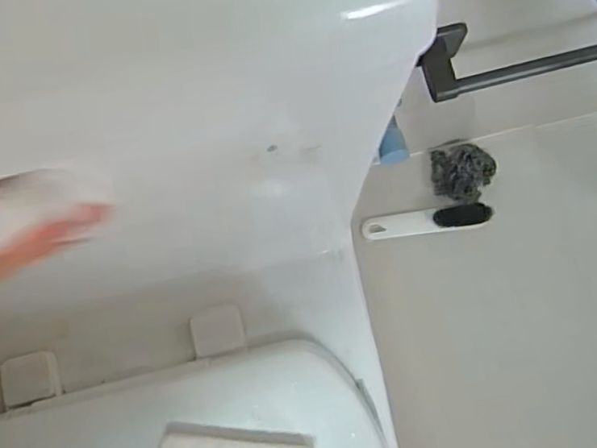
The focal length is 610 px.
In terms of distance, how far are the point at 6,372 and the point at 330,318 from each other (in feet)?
0.812

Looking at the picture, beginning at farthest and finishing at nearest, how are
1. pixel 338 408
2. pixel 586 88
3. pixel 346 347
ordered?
1. pixel 586 88
2. pixel 346 347
3. pixel 338 408

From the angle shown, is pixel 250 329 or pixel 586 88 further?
pixel 586 88

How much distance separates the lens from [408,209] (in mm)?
891

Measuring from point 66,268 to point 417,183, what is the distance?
56.7 cm

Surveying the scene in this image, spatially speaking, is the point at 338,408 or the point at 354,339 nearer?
the point at 338,408

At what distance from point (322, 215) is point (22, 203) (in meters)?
0.295

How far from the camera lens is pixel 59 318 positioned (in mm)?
464

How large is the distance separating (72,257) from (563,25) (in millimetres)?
503

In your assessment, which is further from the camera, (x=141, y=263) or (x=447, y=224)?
(x=447, y=224)

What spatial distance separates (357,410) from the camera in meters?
0.446

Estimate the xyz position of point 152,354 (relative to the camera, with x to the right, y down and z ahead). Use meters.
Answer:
(-0.112, 0.101, 0.470)

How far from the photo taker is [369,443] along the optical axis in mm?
442

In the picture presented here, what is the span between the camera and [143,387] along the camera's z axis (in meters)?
0.422

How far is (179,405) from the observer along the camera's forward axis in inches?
16.41

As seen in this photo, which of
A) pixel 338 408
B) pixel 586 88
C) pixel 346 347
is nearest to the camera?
pixel 338 408

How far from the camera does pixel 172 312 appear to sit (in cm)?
47.4

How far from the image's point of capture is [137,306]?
47.2 centimetres

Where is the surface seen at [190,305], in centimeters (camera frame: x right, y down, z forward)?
(-8.4, 6.4, 47.5)

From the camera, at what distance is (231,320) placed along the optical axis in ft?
1.560

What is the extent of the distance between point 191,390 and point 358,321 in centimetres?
14.5

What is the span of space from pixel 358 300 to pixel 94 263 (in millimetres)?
208

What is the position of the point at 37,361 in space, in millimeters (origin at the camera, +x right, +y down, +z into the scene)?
(-197, 104, 460)
